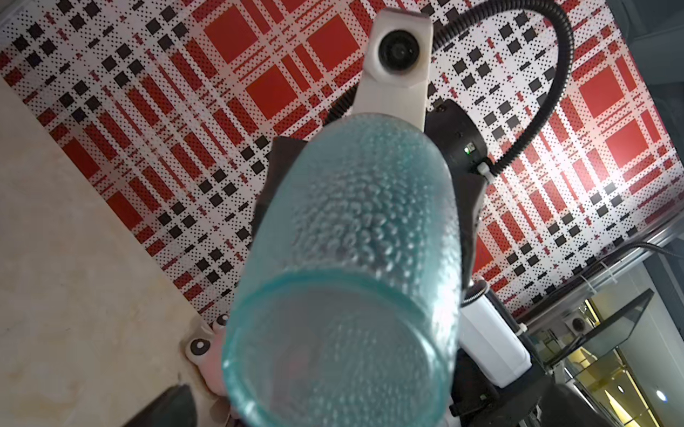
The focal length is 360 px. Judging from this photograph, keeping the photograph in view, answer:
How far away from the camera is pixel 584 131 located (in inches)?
26.63

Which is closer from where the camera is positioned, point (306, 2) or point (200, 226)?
point (306, 2)

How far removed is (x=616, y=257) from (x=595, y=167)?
18.4 cm

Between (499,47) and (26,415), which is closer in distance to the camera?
(26,415)

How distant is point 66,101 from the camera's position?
0.684 meters

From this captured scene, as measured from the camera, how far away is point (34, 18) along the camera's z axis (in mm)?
654

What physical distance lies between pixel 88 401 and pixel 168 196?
36.0 centimetres

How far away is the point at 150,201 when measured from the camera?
72.2cm

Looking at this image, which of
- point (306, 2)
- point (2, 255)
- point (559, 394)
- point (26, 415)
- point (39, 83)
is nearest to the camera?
point (559, 394)

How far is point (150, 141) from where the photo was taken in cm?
69.6

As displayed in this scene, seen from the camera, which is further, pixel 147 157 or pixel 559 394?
pixel 147 157

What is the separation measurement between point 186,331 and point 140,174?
0.945ft

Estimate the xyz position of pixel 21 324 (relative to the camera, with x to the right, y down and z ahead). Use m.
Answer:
(-0.351, 0.113, 0.434)

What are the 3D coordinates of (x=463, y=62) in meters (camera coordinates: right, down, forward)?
(0.228, -0.263, 0.652)

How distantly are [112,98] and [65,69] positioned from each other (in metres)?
0.088

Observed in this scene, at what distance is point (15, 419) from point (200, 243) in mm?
383

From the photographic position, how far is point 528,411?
41.8 cm

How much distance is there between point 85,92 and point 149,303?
37.7 centimetres

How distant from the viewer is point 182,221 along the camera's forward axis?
2.395ft

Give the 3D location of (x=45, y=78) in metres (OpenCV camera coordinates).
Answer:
(-0.521, -0.224, 0.676)

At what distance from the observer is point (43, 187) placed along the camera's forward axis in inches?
22.16

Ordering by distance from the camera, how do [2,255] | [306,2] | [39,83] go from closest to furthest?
[2,255] < [306,2] < [39,83]

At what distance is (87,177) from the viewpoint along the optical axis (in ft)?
2.341
